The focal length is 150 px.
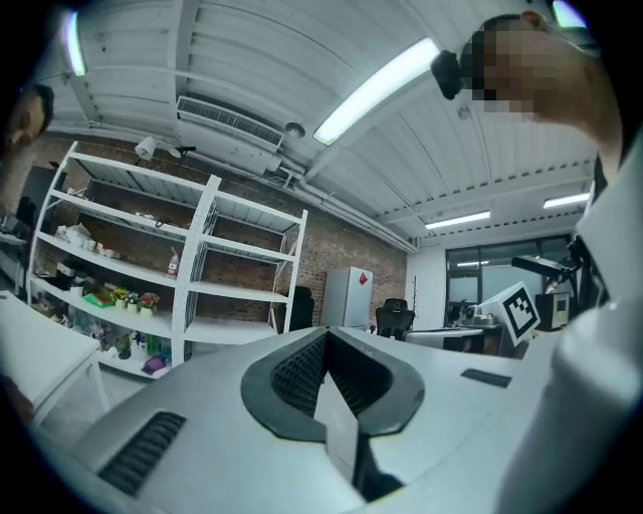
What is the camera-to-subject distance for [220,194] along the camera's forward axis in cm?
117.8

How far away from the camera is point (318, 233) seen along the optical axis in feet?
8.49

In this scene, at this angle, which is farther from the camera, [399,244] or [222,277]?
[399,244]

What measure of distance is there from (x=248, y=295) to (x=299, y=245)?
2.358 feet

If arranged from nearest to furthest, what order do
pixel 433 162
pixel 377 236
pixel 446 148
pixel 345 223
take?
1. pixel 446 148
2. pixel 433 162
3. pixel 345 223
4. pixel 377 236

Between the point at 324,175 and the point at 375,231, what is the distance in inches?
64.89

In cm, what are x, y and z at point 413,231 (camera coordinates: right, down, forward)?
(245.5, -64.7, 377.1)

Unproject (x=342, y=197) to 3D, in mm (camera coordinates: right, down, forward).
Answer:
(357, -1118, 2808)

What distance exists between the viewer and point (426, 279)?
12.638 ft

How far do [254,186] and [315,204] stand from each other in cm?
98.2

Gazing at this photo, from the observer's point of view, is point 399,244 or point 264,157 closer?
point 264,157

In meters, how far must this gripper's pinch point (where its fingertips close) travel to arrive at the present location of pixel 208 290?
1.37

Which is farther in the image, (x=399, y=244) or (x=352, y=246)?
(x=399, y=244)

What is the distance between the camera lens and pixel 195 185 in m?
1.03

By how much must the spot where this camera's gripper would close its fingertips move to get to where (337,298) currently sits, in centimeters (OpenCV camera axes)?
(19.0, 59.0, 205.8)

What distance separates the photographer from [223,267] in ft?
5.55

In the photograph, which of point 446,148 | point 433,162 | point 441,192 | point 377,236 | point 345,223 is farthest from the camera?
point 377,236

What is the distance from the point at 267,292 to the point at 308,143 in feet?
6.37

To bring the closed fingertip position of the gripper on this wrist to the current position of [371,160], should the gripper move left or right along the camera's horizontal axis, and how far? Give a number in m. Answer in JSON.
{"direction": "right", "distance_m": 0.644}

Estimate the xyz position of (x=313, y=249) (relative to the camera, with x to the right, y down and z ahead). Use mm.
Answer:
(-159, -92, 2503)

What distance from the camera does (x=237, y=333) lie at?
127.1cm

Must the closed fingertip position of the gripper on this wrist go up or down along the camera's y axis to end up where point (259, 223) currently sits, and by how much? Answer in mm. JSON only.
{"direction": "up", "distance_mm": 471}

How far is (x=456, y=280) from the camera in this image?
334.2 centimetres

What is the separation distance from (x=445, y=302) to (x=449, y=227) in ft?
6.51

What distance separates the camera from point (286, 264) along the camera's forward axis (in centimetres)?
220.5

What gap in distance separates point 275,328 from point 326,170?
234.3 cm

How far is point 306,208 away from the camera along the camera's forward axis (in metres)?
2.50
